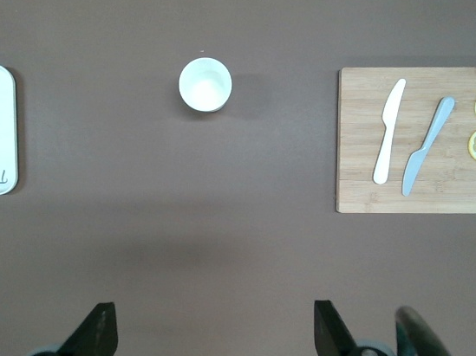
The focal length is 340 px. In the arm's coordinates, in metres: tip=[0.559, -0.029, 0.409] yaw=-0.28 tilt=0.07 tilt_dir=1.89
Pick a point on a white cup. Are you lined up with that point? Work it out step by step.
White cup: at (205, 79)
Where the gripper would land: (238, 204)
Gap right in the picture: about -0.048 m
Gap up in the picture: about 0.203 m
Picture right, in the arm's axes = (cos(yaw), sin(yaw)) = (cos(-0.28), sin(-0.28)) = (0.961, -0.276)
Picture up, in the arm's axes = (-sin(yaw), cos(yaw)) = (0.276, 0.961)
Move = gap right * picture right + gap up * picture up = -0.048 * (0.961, -0.276) + 0.203 * (0.276, 0.961) = (0.010, 0.208) m
Target = tip + move = (0.559, -0.029) + (0.010, 0.208) = (0.569, 0.179) m
Length of the move = sqrt(0.010^2 + 0.208^2) = 0.208 m
Lined up (within 0.02 m)? 0.208 >= 0.02, so no
